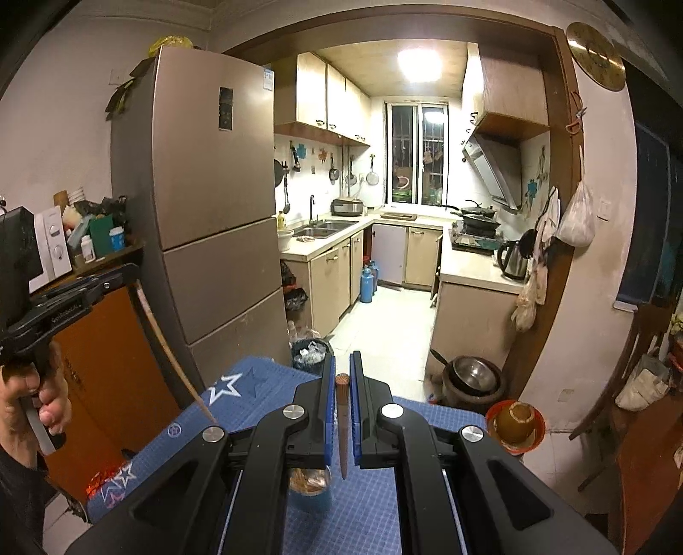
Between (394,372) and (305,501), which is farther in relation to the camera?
(394,372)

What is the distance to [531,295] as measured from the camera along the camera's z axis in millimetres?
981

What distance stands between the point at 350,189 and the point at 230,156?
2522mm

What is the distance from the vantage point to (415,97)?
7.909 feet

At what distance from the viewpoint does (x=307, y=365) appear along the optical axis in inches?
60.24

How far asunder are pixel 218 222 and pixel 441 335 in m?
1.30

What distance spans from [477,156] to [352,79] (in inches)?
56.35

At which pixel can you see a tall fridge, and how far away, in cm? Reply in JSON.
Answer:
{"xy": [214, 192], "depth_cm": 78.5}

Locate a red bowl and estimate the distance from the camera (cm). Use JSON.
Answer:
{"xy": [540, 428], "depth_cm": 90.0}

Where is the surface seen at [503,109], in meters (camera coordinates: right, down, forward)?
(0.783, -0.869, 0.855)

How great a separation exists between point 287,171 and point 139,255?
1.61 m

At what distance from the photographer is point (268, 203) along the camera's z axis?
105.3 cm

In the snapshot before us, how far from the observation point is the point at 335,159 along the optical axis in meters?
2.84

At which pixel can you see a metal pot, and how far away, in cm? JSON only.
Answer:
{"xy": [474, 376], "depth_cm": 131.4}

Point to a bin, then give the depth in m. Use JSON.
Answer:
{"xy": [312, 354], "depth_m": 1.602}

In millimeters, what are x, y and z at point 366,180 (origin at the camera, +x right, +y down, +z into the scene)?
(314, -1357, 3042)

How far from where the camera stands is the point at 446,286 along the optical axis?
132.9 centimetres

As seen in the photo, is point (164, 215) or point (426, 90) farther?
point (426, 90)

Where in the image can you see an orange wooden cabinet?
(107, 376)

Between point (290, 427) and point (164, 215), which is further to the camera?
point (164, 215)

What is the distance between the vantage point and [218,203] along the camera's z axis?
81.5cm

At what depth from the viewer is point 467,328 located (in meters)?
1.38
